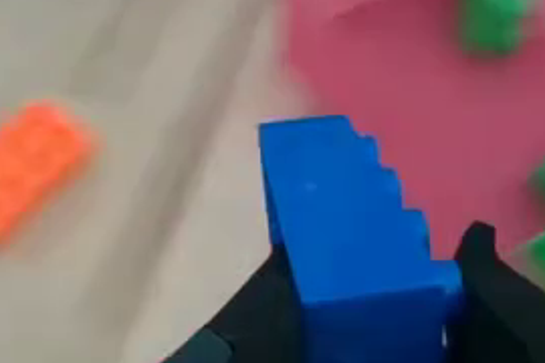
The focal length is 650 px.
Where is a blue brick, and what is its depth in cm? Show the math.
Location: (352, 287)
Edge pixels: (297, 298), (456, 271)
Size in pixels = √((456 - 297)² + (298 - 271)²) = 161 px
Real size ≈ 2.3 cm
Distance from the camera = focal length · real size / size in pixels = 650 · 2.3 / 161 = 9.3 cm
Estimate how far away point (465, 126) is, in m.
0.359
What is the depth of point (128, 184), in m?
0.307
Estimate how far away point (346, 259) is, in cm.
9.3
